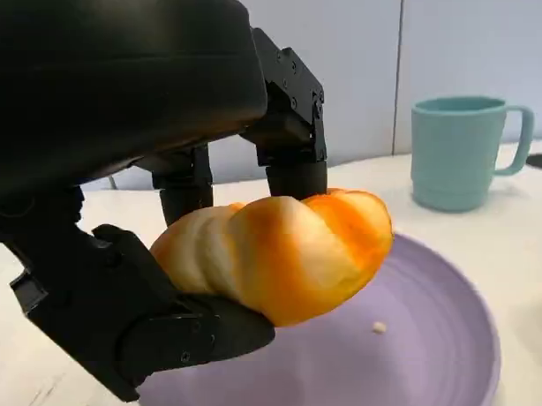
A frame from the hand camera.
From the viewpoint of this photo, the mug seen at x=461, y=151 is 30 centimetres away.
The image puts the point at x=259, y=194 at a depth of 43 centimetres.
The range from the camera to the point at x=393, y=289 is 24 centimetres.
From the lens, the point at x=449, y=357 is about 18 centimetres away.
